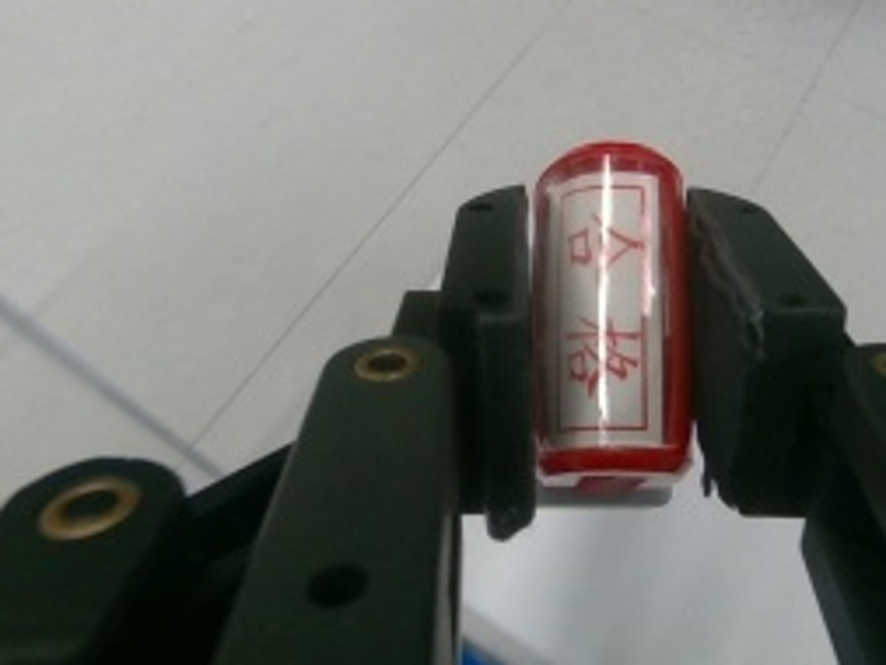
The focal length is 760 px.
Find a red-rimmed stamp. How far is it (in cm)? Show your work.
Pixel: (611, 323)
Edges: (604, 144), (615, 476)
Span in the image = √((615 - 604)² + (476 - 144)²) = 332 px
Real span ≈ 4.7 cm
Depth = focal length · real span / span in the image = 760 · 4.7 / 332 = 10.8 cm
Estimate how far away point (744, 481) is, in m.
0.090
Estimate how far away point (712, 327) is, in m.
0.097
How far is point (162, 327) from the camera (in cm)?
20.6
